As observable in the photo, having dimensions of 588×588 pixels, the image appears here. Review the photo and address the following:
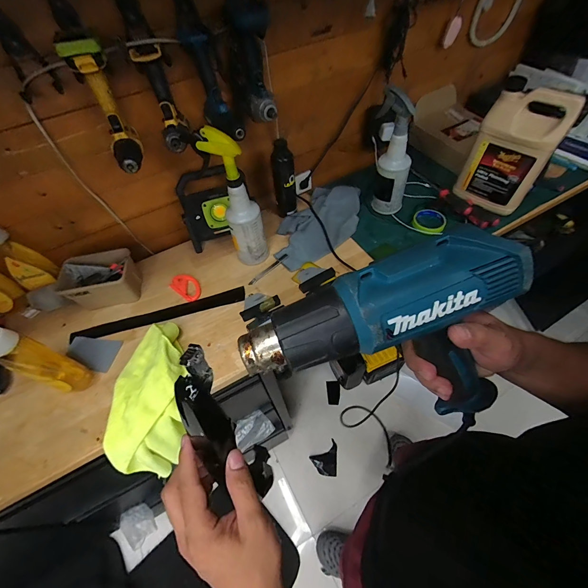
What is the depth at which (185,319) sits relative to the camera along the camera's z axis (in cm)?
70.5

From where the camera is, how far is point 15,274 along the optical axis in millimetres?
691

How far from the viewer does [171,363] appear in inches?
23.49

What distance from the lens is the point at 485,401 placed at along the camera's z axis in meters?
0.31

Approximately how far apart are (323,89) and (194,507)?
0.97m

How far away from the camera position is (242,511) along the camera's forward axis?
25.3 cm

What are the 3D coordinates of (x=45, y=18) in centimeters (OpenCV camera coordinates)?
(-41.3, -45.8, 48.6)

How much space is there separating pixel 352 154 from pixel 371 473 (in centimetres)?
121.8

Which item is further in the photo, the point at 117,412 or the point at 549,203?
the point at 549,203

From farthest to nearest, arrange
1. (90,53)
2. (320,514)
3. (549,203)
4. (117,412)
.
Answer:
(320,514), (549,203), (117,412), (90,53)

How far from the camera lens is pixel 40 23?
0.48 m

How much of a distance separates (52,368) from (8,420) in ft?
0.56

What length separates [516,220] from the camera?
2.577 feet

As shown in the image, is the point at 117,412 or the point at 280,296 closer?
the point at 117,412

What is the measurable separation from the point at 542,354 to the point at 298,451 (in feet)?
3.68

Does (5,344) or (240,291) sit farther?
(240,291)

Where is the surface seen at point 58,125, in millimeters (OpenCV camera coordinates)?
(-467, -334, 578)

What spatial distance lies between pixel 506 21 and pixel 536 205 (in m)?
0.46

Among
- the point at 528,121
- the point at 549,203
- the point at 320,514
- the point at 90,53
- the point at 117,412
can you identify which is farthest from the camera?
the point at 320,514

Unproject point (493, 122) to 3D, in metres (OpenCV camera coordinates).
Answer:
(0.464, -0.399, 0.679)

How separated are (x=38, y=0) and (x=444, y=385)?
2.679 ft

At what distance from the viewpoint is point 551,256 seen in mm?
1103

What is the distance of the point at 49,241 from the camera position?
28.31 inches
